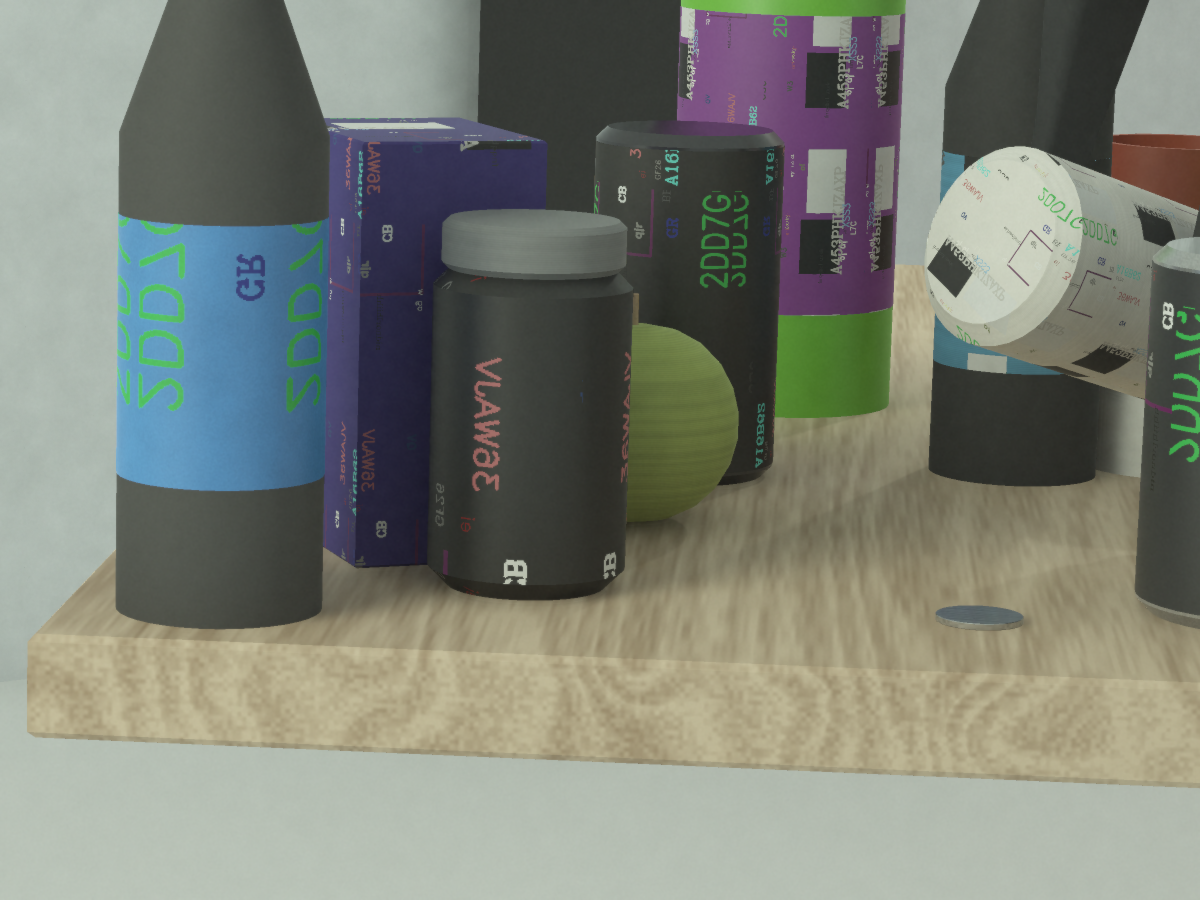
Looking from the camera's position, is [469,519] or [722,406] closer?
[469,519]

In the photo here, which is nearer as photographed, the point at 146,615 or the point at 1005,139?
the point at 146,615

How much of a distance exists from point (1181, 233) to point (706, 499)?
0.629ft

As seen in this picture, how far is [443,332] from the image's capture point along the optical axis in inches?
44.60

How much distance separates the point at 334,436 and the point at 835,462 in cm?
25.9

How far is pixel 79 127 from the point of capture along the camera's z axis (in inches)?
156.74

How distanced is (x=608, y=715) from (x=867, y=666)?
0.073 metres

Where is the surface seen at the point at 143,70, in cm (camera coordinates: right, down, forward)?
(-12.9, -10.7, 108.3)

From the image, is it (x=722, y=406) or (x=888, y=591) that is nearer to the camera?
(x=888, y=591)

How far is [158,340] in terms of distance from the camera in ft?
3.534

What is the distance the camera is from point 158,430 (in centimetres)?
108.2

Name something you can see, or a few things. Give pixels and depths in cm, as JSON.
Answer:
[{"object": "jar", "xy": [530, 404], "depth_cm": 112.1}]

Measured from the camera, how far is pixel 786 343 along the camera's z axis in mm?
1478

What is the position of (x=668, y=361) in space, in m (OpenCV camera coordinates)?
(0.022, -0.029, 1.237)

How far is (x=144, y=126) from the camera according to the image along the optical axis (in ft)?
3.519

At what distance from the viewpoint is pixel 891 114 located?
58.49 inches

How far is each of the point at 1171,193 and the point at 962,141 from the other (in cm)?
15.4

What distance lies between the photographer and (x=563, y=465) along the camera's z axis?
3.695 ft
